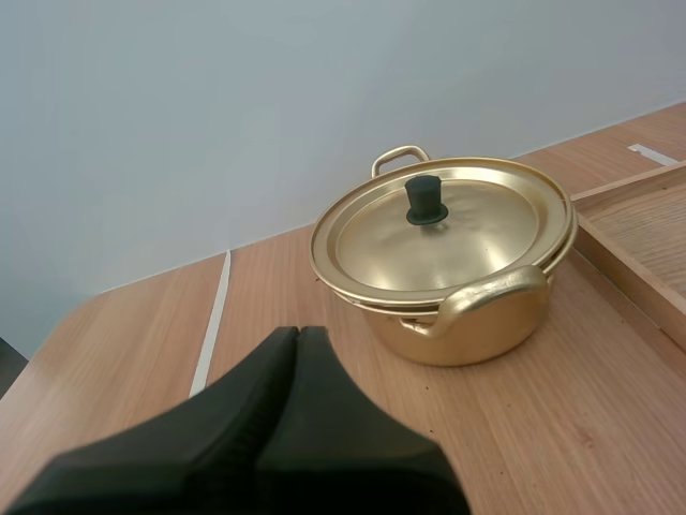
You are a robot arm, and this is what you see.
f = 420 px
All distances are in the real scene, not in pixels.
Straight-line distance, point (505, 280) to point (485, 108): 33 centimeters.
The z-distance from the camera to point (555, 214) is 25 centimeters.
Point (53, 263) and point (24, 380) differ in depth, and the closer of them is point (24, 380).
Between point (485, 108) and point (473, 267), the more distant from the lens is point (485, 108).
The nearer to the camera, of point (505, 280) and point (432, 195), is point (505, 280).
